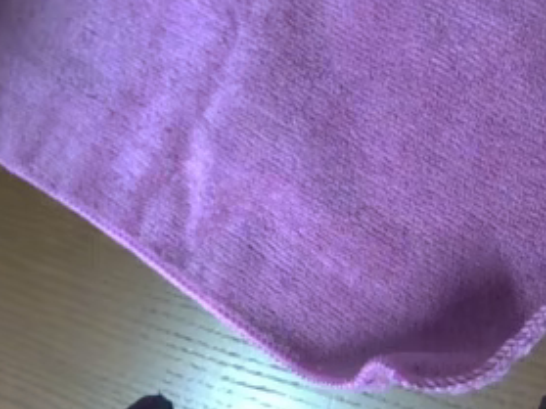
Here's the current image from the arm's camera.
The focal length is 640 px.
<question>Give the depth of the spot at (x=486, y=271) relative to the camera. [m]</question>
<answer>approximately 0.200 m</answer>
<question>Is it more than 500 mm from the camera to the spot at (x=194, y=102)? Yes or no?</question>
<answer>no</answer>
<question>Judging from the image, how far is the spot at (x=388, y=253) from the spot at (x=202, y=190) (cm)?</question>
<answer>approximately 7.3 cm</answer>
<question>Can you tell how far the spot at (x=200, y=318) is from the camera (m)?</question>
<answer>approximately 0.244 m</answer>
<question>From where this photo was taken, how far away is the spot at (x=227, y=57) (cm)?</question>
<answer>approximately 23.4 cm</answer>
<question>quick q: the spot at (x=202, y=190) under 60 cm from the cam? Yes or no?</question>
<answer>yes</answer>
